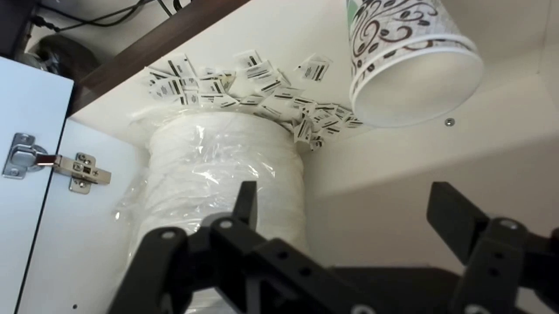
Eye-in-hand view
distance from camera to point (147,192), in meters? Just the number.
0.415
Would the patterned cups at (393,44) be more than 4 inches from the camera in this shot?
Yes.
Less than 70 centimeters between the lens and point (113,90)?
Yes.
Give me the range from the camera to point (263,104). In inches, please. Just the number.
17.0
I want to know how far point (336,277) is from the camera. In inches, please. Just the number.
3.2
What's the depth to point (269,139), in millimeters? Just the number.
427
